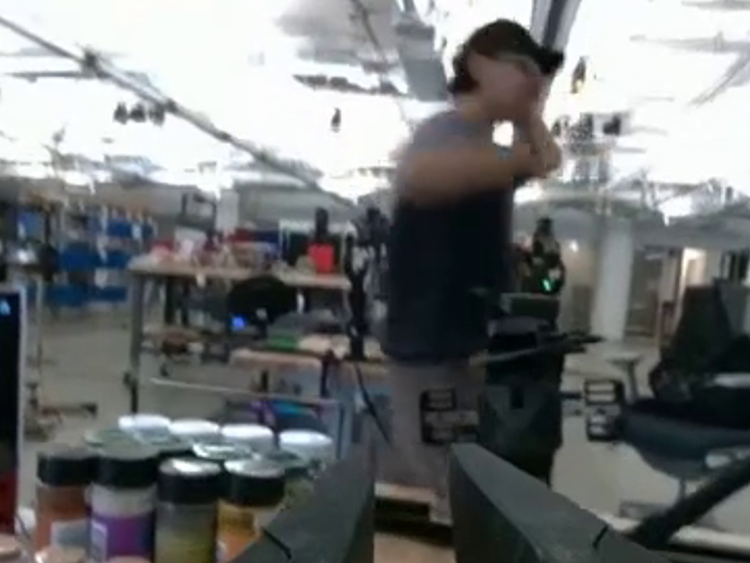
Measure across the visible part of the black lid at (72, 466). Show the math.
True size ≈ 4.0 cm
Edge pixels: (38, 466), (96, 466)
Size in the image = 96 - 38 = 58 px
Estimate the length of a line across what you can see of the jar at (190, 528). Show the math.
True size ≈ 4.0 cm
Edge pixels: (157, 527), (215, 530)
Size in the image = √((215 - 157)² + (530 - 527)²) = 58 px
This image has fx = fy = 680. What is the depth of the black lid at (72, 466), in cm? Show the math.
Depth = focal length × true size / size in the image = 680 × 4.0 / 58 = 46.9 cm
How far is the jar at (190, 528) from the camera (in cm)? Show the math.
Depth = focal length × true size / size in the image = 680 × 4.0 / 58 = 46.9 cm
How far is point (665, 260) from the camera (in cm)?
509.6
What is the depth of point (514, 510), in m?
0.080
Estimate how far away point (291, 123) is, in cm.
553.4
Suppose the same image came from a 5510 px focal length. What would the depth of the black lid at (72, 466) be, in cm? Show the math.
Depth = focal length × true size / size in the image = 5510 × 4.0 / 58 = 380.0 cm
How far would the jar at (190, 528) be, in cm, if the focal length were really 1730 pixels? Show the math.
Depth = focal length × true size / size in the image = 1730 × 4.0 / 58 = 119.3 cm
